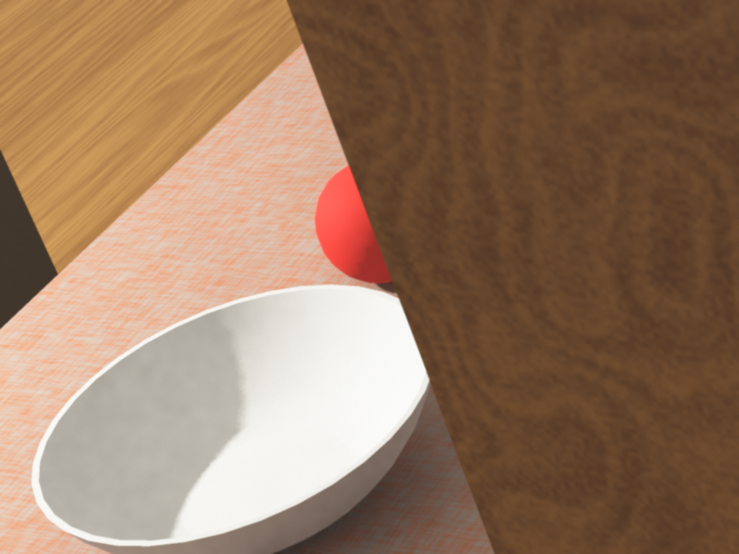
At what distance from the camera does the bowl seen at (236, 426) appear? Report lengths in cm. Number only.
98.6
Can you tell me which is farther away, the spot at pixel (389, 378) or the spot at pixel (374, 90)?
spot at pixel (389, 378)
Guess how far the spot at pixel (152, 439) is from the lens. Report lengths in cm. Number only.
98.0
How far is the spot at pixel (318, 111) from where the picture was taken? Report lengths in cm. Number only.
126.2
